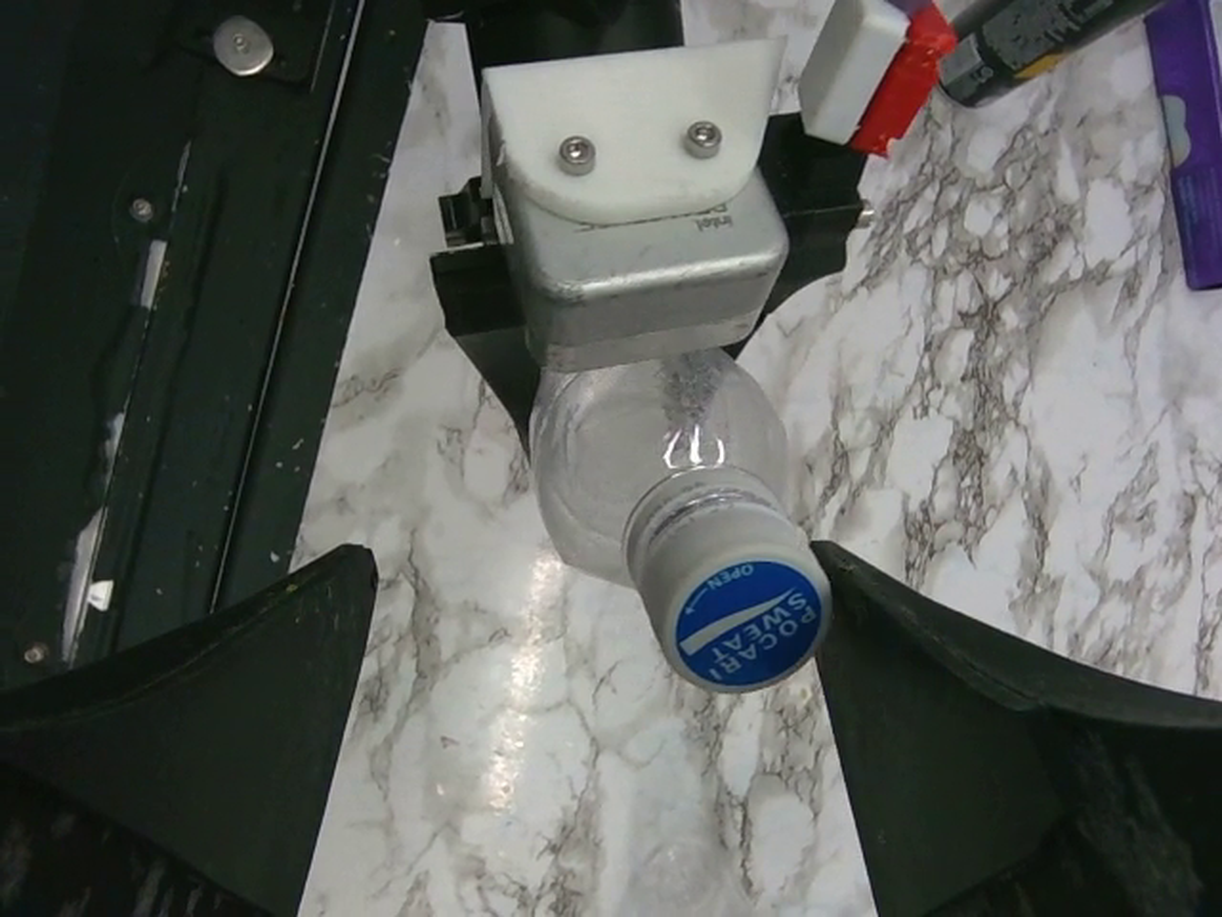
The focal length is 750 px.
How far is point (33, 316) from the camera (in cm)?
38.3
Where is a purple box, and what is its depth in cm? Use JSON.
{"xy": [1177, 27], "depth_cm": 48.3}
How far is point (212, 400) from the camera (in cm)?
40.6
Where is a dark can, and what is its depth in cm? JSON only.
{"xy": [1020, 39], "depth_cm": 40.3}
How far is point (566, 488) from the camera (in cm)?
16.2
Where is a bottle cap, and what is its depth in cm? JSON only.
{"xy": [736, 593], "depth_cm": 11.8}
